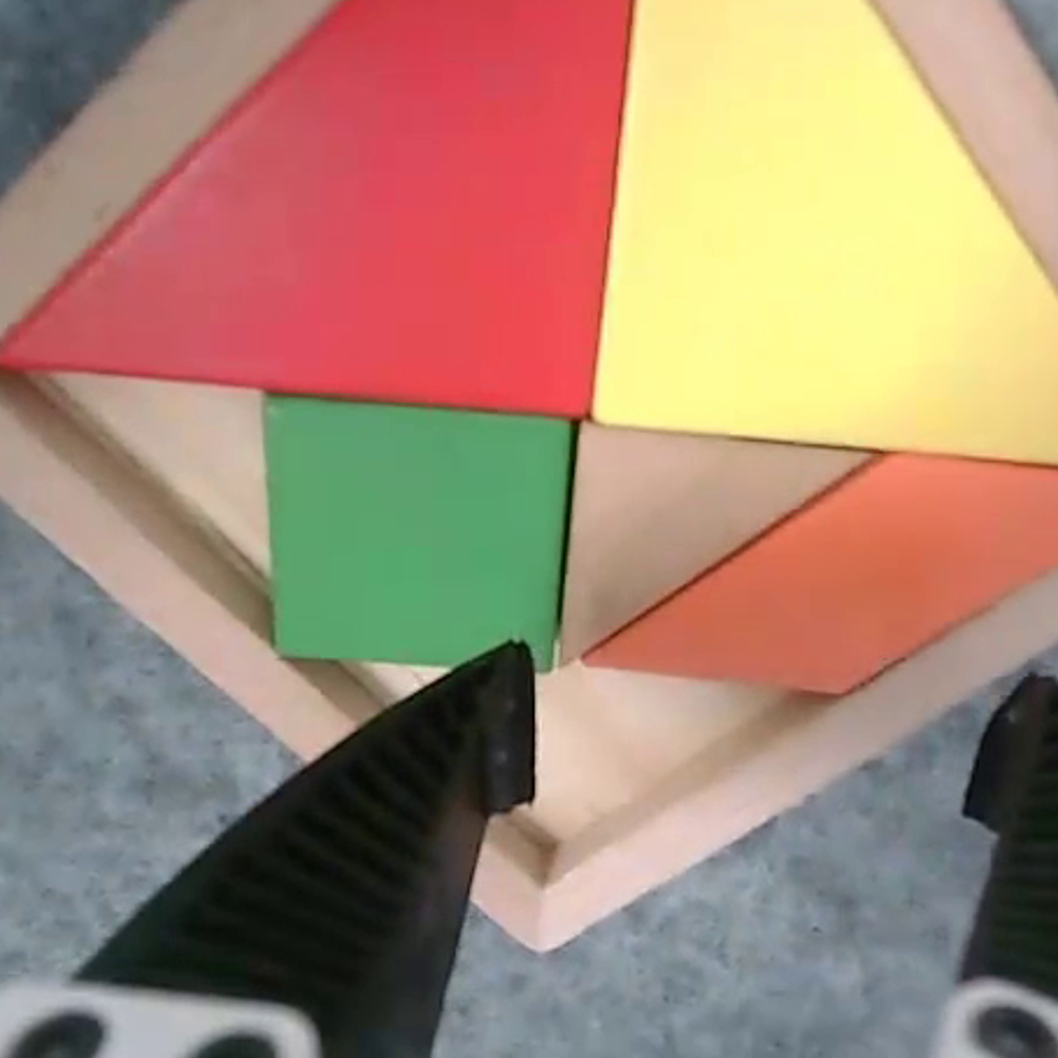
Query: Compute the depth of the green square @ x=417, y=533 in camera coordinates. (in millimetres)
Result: 138
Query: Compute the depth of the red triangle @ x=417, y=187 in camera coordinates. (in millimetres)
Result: 120
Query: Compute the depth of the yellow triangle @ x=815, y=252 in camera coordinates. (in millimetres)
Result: 123
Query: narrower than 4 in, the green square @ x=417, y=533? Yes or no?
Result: yes
